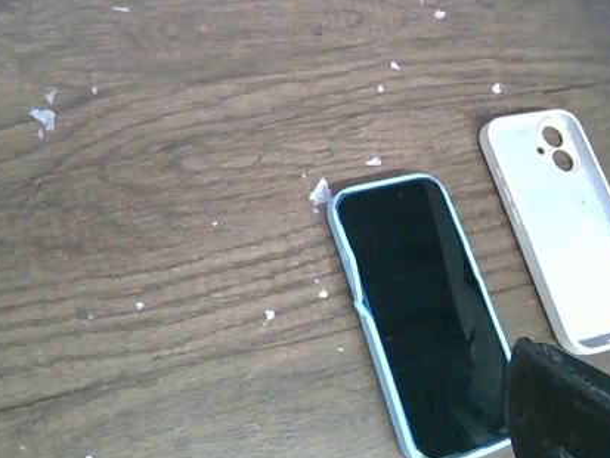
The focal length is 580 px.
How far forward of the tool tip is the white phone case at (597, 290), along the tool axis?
about 8.6 inches

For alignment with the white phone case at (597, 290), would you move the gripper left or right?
right

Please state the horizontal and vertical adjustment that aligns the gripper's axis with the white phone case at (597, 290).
right: 8.8 inches, then down: 5.7 inches

